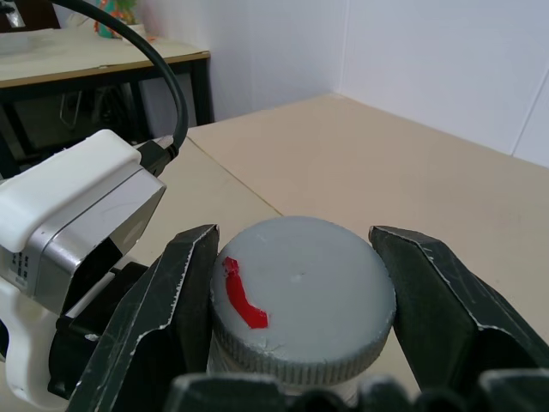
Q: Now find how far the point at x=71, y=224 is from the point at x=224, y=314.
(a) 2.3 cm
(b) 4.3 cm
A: b
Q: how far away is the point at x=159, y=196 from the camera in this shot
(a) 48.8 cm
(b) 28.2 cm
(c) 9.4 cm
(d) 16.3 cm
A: c
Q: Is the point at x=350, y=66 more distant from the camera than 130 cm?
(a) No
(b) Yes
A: a
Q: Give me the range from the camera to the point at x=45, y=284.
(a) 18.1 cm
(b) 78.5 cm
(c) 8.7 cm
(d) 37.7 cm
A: c
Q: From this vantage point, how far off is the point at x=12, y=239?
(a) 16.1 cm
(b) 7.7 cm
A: b
